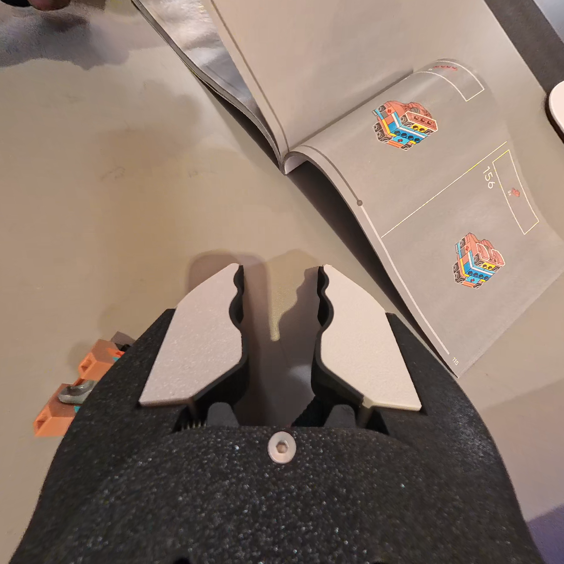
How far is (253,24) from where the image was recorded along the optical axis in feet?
0.42

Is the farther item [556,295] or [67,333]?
[556,295]

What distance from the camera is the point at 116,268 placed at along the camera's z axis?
14.3cm

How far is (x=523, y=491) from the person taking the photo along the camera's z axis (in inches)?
5.22

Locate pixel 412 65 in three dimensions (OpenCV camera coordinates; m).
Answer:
(0.096, -0.159, 0.174)

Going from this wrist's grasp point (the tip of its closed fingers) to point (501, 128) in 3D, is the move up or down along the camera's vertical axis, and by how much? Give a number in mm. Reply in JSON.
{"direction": "up", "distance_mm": 90}

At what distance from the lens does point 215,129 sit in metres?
0.17

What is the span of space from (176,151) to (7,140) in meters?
0.11

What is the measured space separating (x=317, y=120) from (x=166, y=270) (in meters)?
0.14

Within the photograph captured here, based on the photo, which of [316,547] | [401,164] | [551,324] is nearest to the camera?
[316,547]

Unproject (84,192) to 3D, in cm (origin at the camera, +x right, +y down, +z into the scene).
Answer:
(-12.6, -5.7, 15.1)

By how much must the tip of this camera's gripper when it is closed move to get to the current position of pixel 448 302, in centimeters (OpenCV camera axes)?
(10.2, 2.1, 0.0)

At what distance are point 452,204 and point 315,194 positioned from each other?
8.4cm

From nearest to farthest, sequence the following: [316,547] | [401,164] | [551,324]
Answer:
[316,547] < [401,164] < [551,324]

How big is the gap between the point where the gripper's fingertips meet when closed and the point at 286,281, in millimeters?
9

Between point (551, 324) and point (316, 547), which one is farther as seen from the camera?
point (551, 324)

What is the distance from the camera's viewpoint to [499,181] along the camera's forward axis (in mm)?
154

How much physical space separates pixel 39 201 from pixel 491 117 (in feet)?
0.94

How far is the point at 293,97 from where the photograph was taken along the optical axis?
0.479 feet

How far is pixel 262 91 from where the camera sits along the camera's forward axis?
5.50 inches

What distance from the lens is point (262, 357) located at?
0.14 m

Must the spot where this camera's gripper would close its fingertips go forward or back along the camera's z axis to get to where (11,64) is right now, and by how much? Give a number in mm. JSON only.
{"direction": "forward", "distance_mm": 21}

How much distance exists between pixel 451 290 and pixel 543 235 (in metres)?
0.09

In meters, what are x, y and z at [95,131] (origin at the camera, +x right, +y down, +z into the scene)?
(-0.126, -0.102, 0.160)

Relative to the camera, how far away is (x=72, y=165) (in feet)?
0.51

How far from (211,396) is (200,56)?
227mm
